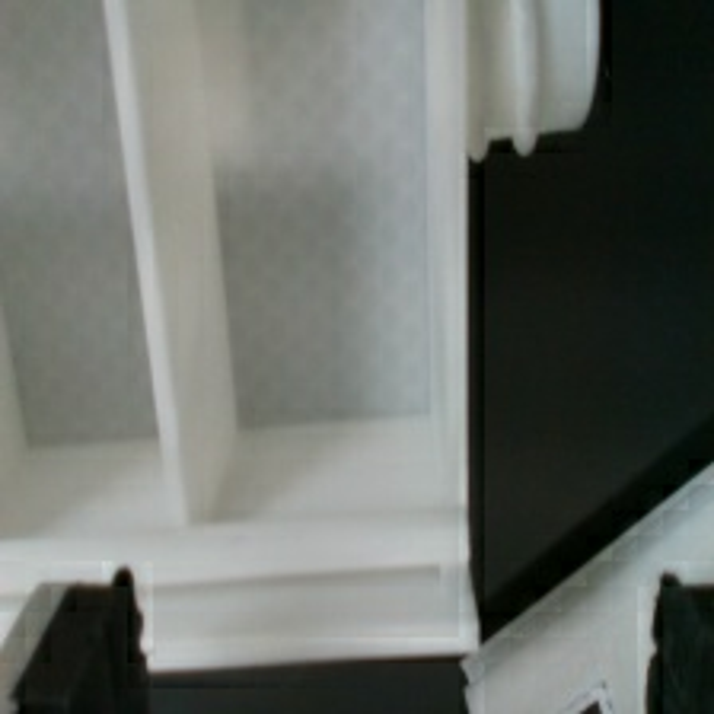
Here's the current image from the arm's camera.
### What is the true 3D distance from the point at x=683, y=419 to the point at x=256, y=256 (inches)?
Around 5.1 in

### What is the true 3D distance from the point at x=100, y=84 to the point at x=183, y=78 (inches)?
Around 1.0 in

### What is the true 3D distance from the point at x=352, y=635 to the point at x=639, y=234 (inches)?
Around 4.1 in

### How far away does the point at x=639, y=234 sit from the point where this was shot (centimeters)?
Around 14.1 cm

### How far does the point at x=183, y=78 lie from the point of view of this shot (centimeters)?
Around 13.0 cm

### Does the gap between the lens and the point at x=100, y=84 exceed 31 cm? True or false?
False

